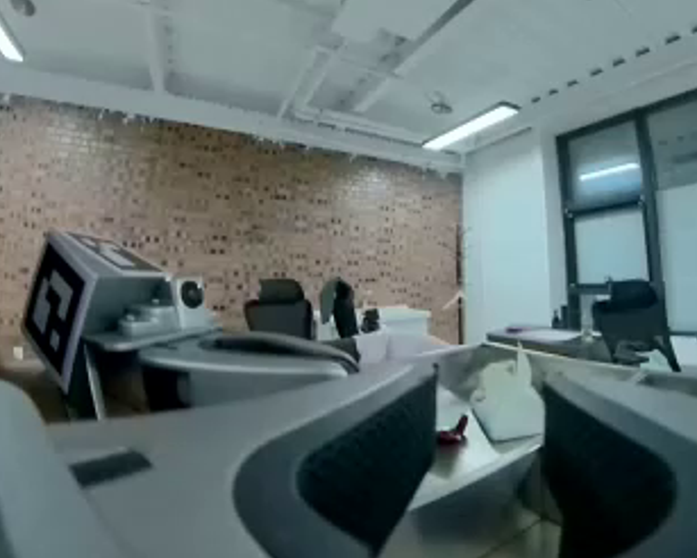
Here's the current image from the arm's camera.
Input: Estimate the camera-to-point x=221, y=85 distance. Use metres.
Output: 2.97 m
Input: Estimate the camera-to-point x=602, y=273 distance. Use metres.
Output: 2.63 m
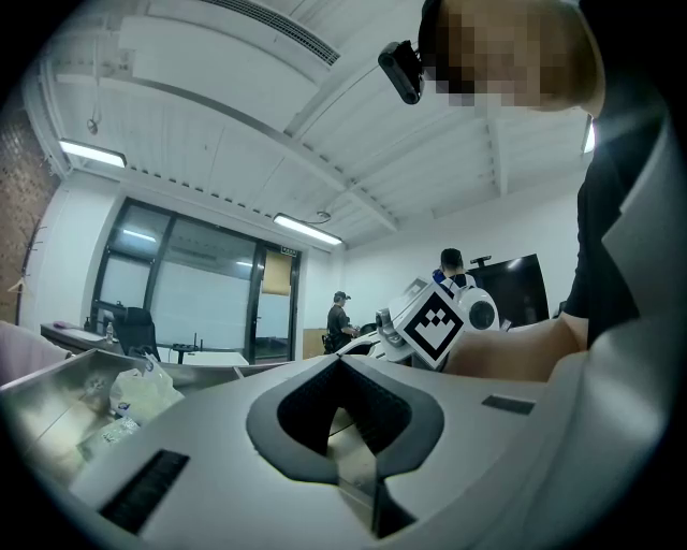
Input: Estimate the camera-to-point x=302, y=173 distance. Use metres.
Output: 1.84 m
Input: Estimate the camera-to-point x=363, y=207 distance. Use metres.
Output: 2.27 m
